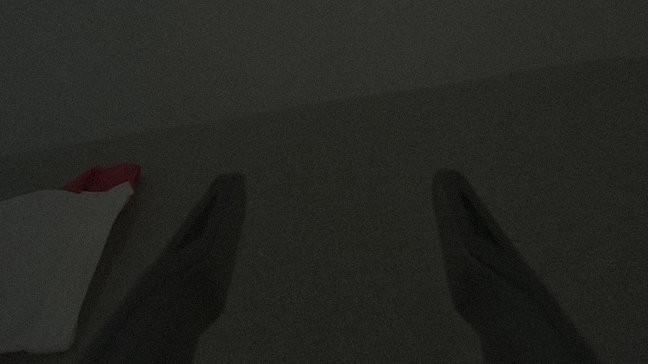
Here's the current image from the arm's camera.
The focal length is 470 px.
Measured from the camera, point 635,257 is 216 mm away.
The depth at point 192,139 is 429 mm.
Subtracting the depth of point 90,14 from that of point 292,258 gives -319 mm.
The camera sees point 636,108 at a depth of 335 mm.
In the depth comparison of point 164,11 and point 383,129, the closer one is point 383,129.
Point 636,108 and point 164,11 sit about 509 mm from each other.
